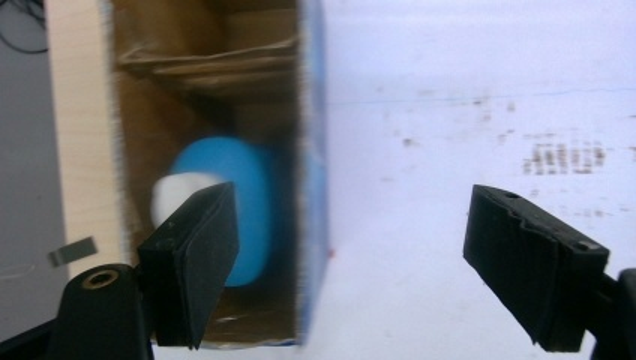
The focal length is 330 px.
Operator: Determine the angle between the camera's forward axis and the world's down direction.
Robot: Roughly 6 degrees.
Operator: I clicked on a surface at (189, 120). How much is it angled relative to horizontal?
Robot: Roughly 86 degrees.
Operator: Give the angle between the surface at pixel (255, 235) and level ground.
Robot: Roughly 22 degrees.
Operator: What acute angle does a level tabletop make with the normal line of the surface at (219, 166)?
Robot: Roughly 70 degrees.
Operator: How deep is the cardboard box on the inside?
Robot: Roughly 7in.
